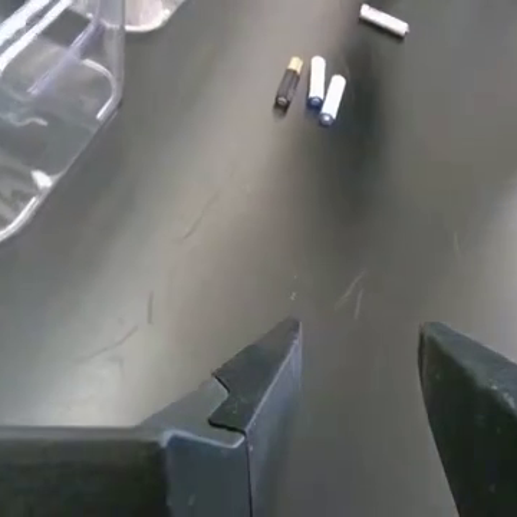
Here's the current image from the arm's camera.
What is the distance that the fingertips are from the white AAA battery at pixel x=318, y=63?
A: 11 inches
B: 5 inches
C: 23 inches
A
Depth reading at the copper-tipped battery at pixel x=292, y=73?
A: 8 inches
B: 13 inches
B
In the wrist camera image, what side-to-side and up-down translation aligns the tool tip with the copper-tipped battery at pixel x=292, y=73?
A: right: 1 inch; up: 3 inches
B: right: 1 inch; down: 3 inches
C: left: 1 inch; up: 3 inches
D: left: 1 inch; down: 3 inches
C
